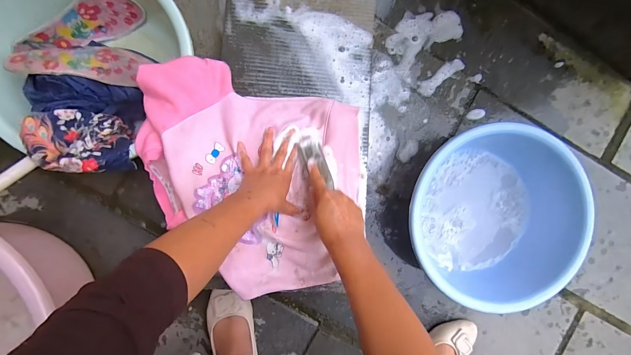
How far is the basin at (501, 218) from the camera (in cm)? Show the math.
Edges: (501, 122), (501, 313)
Actual span ~ 39.2 cm
Span in the image = 313 - 122 = 191 px
Focal length ~ 280 px
Depth = focal length * actual span / span in the image = 280 * 39.2 / 191 = 57.5 cm
